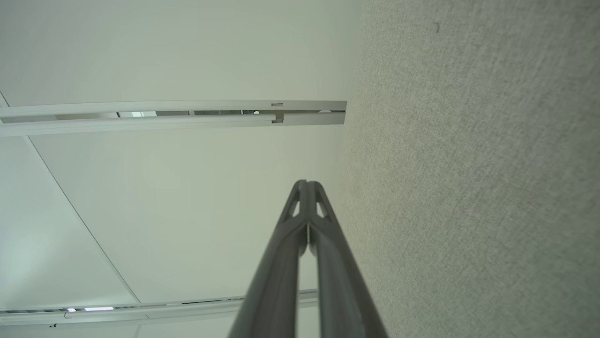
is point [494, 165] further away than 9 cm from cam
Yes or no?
Yes.
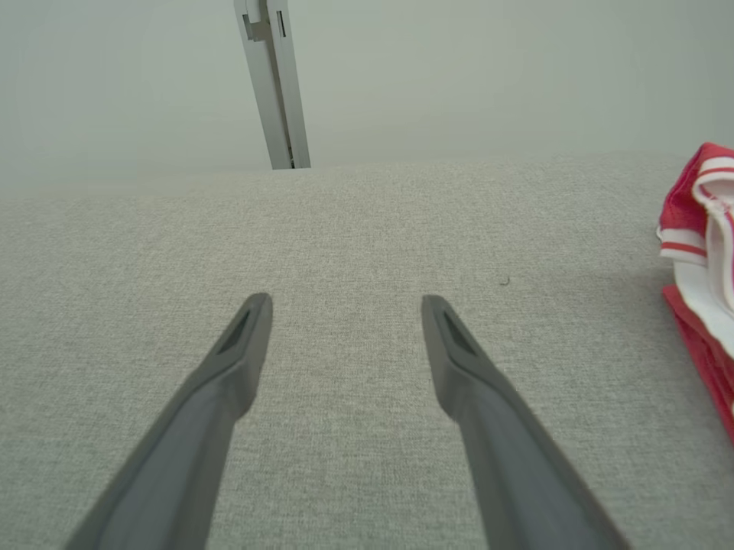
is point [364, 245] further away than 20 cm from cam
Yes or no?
Yes.
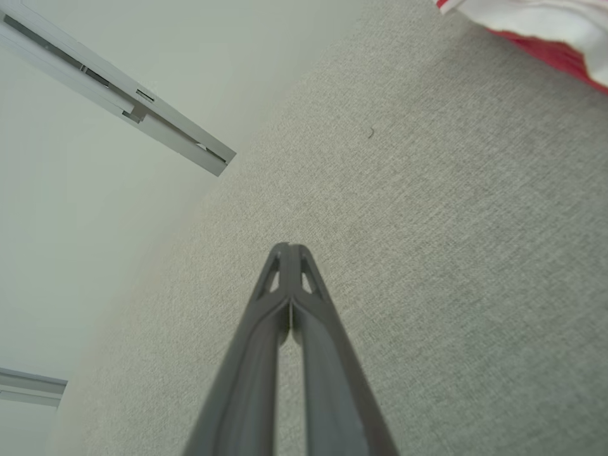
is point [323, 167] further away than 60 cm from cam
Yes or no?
No.
